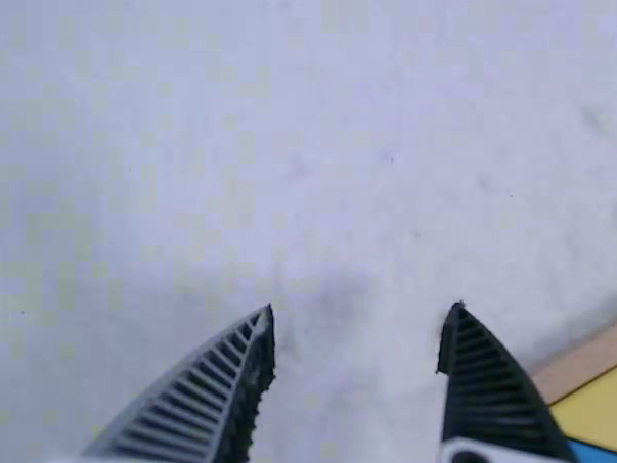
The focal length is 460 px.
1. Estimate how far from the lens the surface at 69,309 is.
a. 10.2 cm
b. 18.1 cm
b
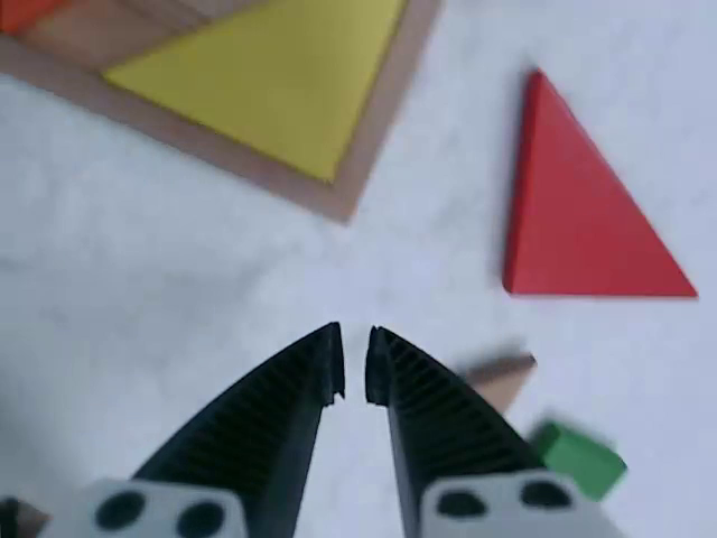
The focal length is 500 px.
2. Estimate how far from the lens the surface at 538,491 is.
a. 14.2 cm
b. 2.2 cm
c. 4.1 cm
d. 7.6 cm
d
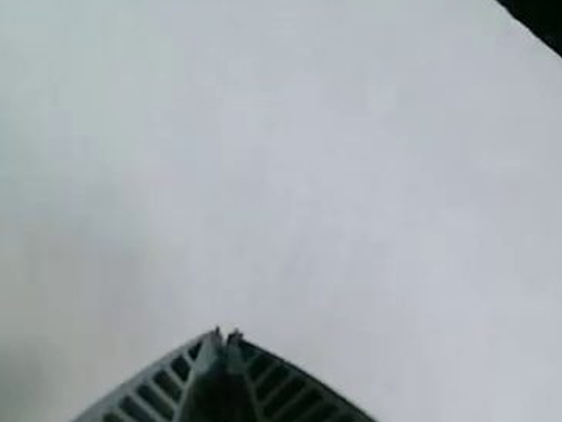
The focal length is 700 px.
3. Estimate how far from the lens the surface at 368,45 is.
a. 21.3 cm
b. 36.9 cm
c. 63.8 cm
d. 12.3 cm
a
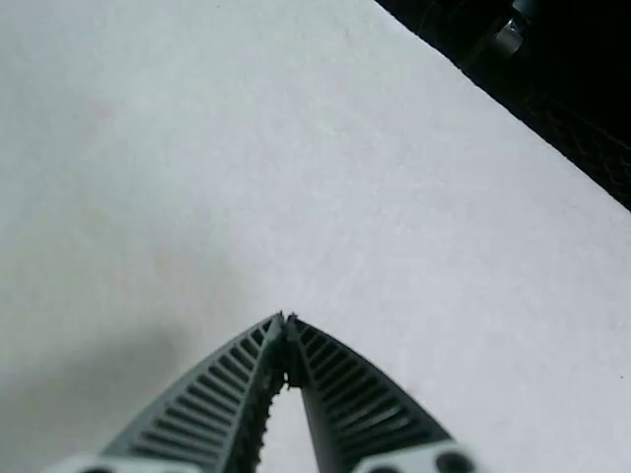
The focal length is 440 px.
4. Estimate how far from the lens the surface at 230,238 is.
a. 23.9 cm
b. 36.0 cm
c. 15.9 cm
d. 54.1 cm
c
